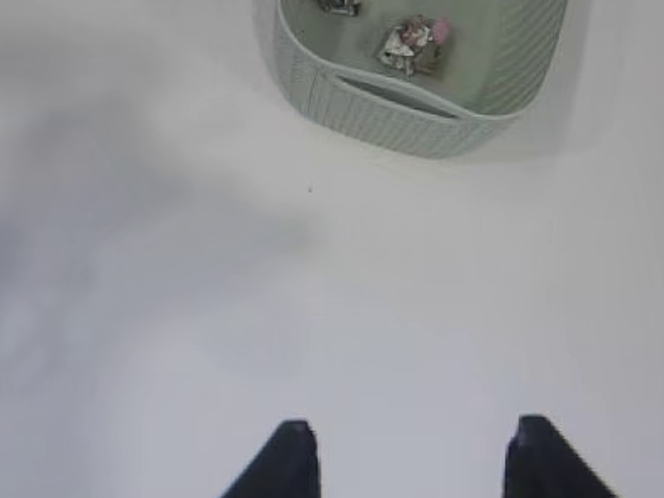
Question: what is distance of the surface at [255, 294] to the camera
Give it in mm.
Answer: 467

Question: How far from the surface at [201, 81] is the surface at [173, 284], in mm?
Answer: 124

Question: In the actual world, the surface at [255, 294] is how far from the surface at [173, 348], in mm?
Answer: 53

